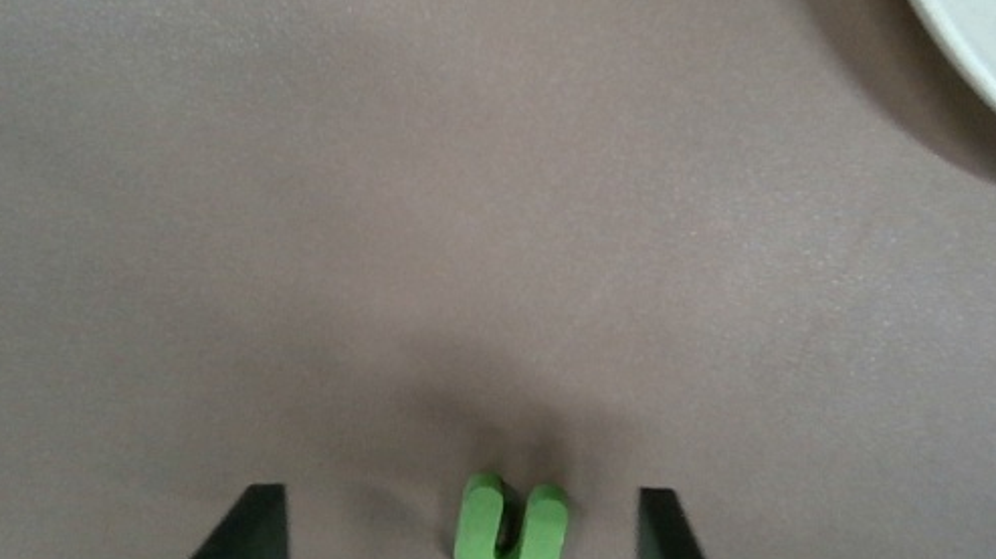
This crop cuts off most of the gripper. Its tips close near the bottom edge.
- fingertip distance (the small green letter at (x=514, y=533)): 15mm
